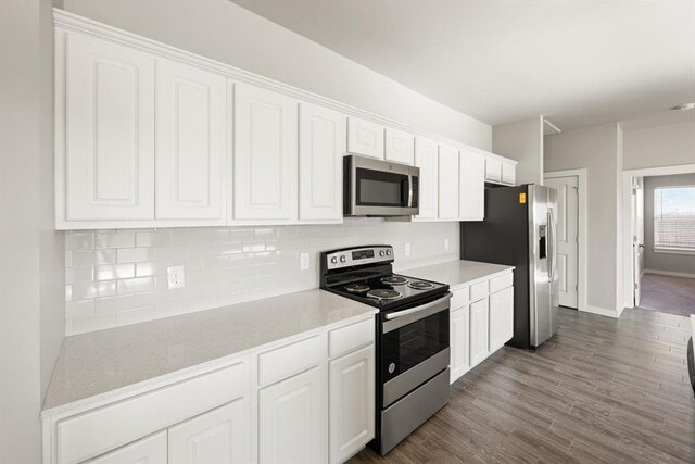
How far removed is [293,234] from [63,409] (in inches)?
56.6

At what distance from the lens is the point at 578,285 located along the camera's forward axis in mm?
4711

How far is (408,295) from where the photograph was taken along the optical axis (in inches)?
80.8

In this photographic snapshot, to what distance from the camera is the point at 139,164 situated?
132cm

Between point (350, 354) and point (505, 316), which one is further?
point (505, 316)

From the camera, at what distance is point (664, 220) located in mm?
7316

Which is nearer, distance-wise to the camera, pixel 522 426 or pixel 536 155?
pixel 522 426

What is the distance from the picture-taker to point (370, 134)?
229 centimetres

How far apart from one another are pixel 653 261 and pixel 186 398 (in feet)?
34.1

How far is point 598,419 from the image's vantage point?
86.8 inches

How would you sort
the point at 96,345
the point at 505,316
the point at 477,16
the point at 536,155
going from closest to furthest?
the point at 96,345 < the point at 477,16 < the point at 505,316 < the point at 536,155

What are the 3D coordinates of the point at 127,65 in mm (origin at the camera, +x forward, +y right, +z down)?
(1285, -914, -690)

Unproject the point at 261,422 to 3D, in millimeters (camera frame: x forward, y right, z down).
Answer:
(1378, -385, 847)

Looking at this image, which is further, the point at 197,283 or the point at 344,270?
the point at 344,270

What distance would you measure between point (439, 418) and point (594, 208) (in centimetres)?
415

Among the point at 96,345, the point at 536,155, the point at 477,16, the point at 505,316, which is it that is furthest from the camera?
the point at 536,155

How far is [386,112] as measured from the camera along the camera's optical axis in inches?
115

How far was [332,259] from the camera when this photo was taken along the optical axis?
2.31 metres

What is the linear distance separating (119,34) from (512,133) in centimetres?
438

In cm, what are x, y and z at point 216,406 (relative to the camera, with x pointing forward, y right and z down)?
(125, -53, 70)

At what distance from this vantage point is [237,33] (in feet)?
6.36

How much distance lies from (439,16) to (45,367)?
8.66 ft

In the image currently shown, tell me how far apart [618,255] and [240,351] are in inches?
209
